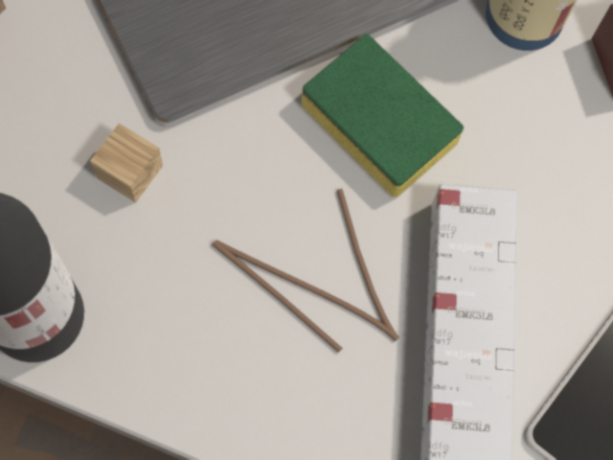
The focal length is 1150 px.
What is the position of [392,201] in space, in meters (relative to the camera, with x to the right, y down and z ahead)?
(0.055, -0.018, 0.732)

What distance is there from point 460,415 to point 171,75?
283mm

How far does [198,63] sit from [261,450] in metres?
0.25

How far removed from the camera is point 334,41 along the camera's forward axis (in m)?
0.75

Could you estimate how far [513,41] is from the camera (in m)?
0.76

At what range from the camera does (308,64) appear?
2.476 feet

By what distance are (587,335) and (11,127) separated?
38.8 cm

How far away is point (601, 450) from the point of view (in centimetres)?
67.9

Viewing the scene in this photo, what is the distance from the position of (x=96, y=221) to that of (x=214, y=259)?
0.08 m

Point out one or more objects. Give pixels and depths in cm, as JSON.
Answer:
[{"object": "cube", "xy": [126, 162], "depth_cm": 70.2}, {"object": "sponge", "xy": [381, 115], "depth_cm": 72.1}]

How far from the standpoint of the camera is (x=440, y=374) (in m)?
0.66

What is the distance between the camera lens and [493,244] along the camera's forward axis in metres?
0.69

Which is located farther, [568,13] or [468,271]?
[568,13]

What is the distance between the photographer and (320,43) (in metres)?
0.75

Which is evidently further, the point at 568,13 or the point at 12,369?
the point at 568,13

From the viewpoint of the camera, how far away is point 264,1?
2.496 feet

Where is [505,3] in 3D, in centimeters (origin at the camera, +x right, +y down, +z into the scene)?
(12.6, -14.4, 73.3)
